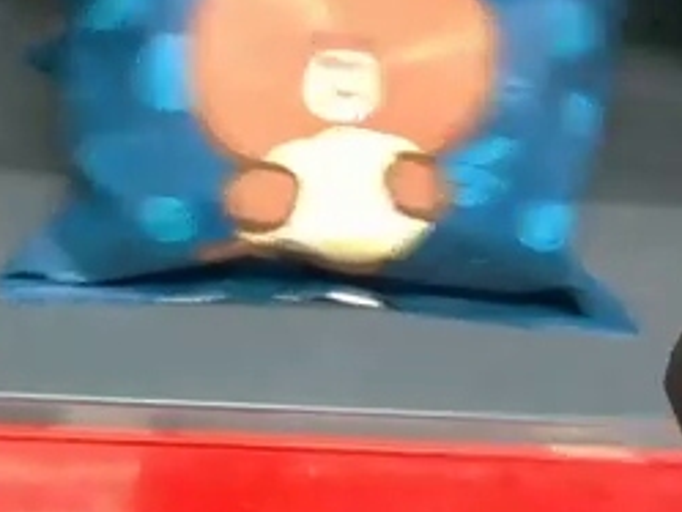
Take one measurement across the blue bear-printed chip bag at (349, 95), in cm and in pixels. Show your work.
Real size: about 16.6 cm
Endpoints: (61, 79), (600, 109)
Size in pixels = sqrt((600 - 61)^2 + (109 - 79)^2) = 540 px
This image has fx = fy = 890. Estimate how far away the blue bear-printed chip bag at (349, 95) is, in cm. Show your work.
Depth = focal length * real size / size in pixels = 890 * 16.6 / 540 = 27.4 cm
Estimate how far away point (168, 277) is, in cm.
29.6
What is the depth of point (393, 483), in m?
0.266
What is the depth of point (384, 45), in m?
0.255
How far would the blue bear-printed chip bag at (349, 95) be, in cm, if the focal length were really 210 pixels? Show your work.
Depth = focal length * real size / size in pixels = 210 * 16.6 / 540 = 6.5 cm
